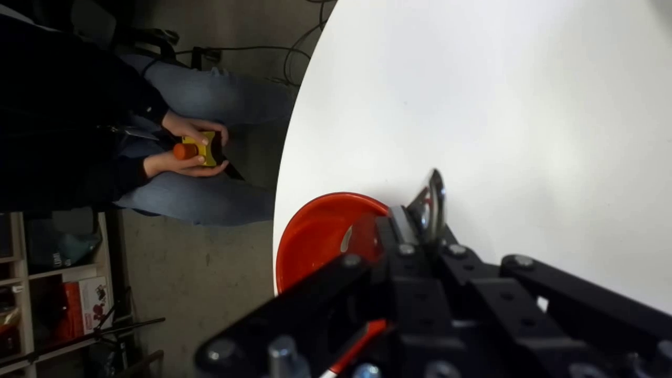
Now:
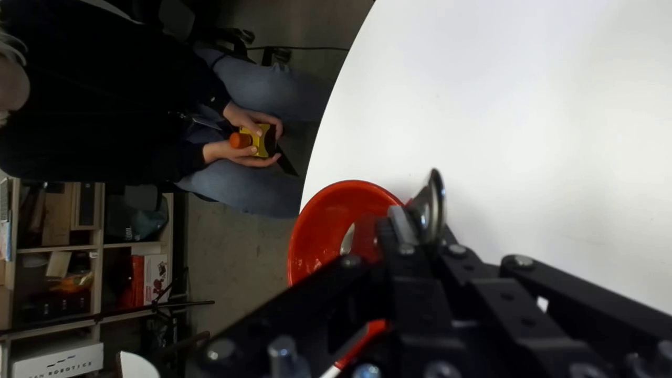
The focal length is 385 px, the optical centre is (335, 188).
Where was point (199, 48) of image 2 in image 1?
[123, 54]
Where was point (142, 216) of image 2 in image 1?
[71, 239]
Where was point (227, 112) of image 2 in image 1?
[167, 122]
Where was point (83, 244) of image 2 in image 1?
[4, 279]
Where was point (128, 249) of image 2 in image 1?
[58, 276]
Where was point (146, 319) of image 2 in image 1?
[88, 349]
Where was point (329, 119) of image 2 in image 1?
[296, 130]
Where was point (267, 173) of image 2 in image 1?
[216, 181]
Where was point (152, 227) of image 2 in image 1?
[84, 249]
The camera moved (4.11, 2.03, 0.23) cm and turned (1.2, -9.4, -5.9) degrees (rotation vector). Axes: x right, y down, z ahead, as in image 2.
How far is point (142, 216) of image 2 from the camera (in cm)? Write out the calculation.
Match in image 1: (71, 239)
Lens distortion: small
With the camera's turn undone = (71, 239) rotated by (-1.2, 9.4, 5.9) degrees = (151, 220)
Disparity in x = 151 - 142 = 9 px, too small to triangulate
Estimated depth ≈ 193.6 cm
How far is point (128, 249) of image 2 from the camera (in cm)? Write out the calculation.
Match in image 1: (58, 276)
Lens distortion: small
With the camera's turn undone = (58, 276) rotated by (-1.2, 9.4, 5.9) degrees = (137, 252)
Disparity in x = 137 - 128 = 9 px, too small to triangulate
Estimated depth ≈ 190.9 cm
